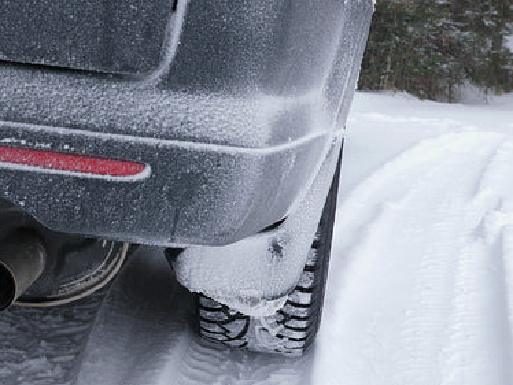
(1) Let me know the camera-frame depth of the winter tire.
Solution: roughly 1.76 m
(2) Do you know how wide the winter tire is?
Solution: roughly 0.19 m
